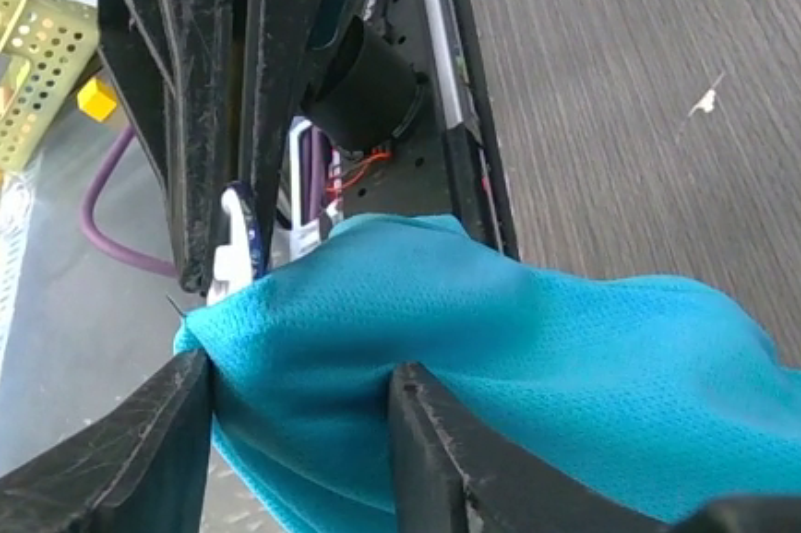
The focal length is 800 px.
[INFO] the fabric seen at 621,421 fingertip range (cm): 5.8
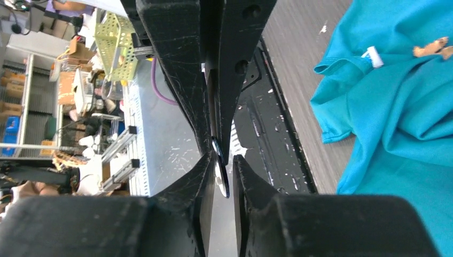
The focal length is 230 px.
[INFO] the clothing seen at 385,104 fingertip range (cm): 19.9
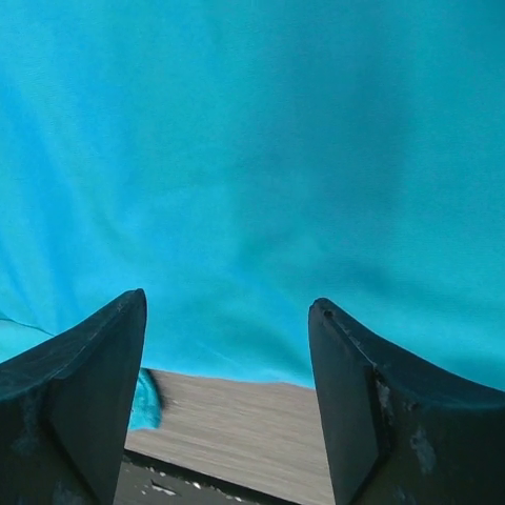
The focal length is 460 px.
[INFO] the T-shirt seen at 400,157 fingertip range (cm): 8.5
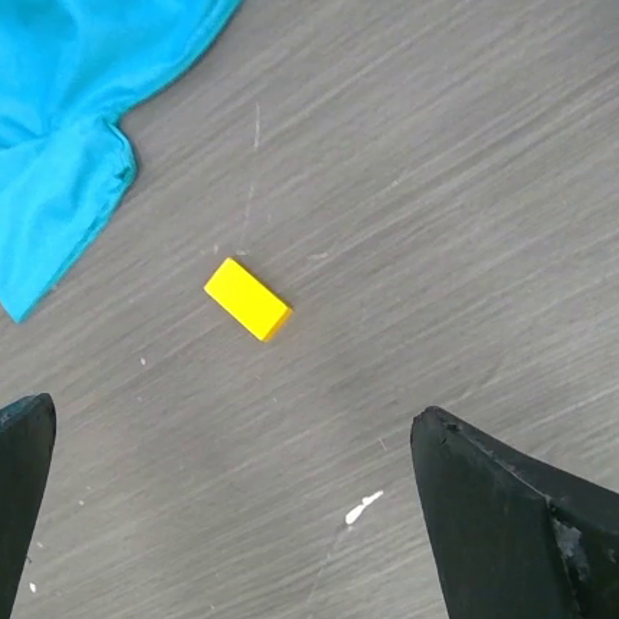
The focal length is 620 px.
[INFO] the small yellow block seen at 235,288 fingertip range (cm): 22.8
